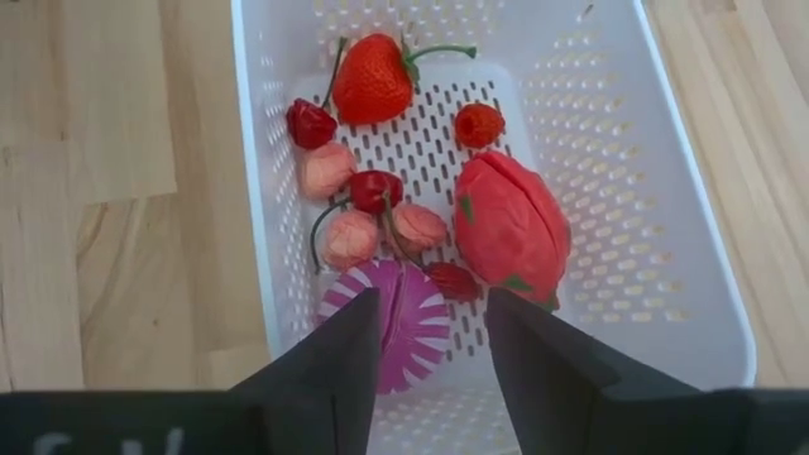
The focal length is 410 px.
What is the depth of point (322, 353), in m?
0.068
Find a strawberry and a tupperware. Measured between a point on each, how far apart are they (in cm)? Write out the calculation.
Strawberry: at (371, 77), depth ≈ 18.9 cm
Tupperware: at (708, 253), depth ≈ 12.4 cm
Offset across the image ≈ 13.3 cm
Depth offset = 18.9 − 12.4 = 6.5 cm
Straight-line distance = √(offset across the image² + depth offset²) = √(13.3² + 6.5²) = 14.8 cm
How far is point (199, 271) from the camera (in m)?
0.191
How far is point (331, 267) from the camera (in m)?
0.190
